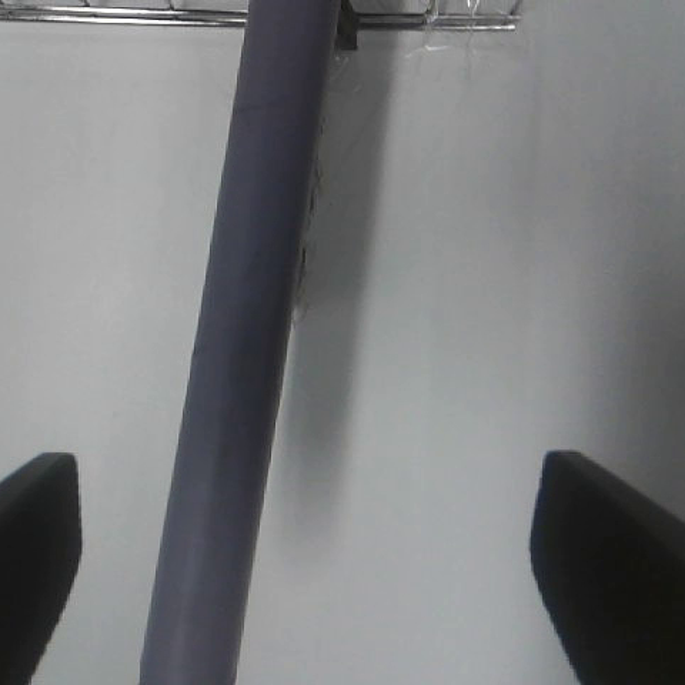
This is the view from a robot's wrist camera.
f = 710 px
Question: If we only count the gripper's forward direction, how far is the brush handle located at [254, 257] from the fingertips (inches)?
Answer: Roughly 3.7 inches.

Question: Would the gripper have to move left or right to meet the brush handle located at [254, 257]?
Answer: Left.

